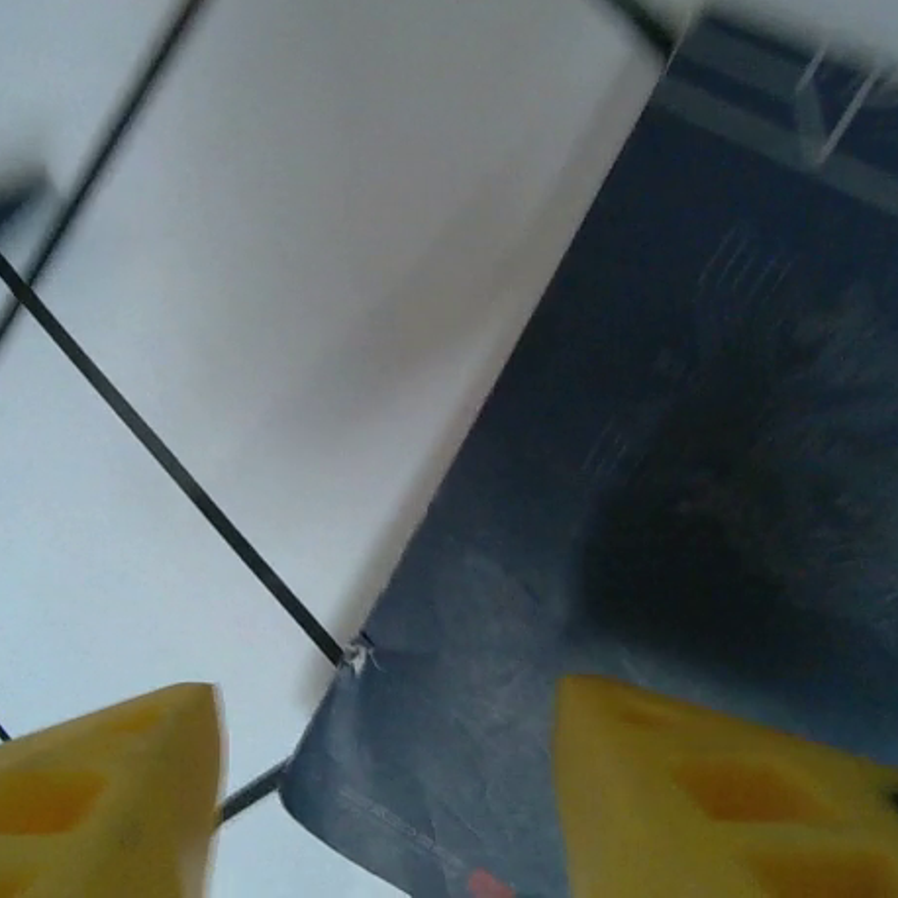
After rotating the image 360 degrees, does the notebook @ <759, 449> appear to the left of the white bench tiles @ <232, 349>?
No
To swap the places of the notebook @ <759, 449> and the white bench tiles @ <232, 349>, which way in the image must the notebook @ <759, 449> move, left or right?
Left
